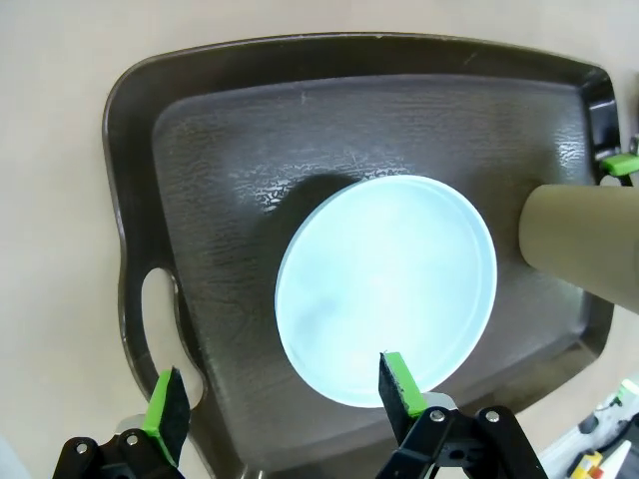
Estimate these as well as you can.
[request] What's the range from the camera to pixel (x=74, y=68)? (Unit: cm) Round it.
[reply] 15
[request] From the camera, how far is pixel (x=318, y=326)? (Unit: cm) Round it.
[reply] 19
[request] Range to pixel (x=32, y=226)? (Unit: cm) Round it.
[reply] 16
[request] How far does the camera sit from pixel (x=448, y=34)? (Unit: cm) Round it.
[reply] 20
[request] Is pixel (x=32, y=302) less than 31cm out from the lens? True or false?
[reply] true
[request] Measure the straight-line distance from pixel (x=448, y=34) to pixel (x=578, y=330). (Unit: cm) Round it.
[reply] 31
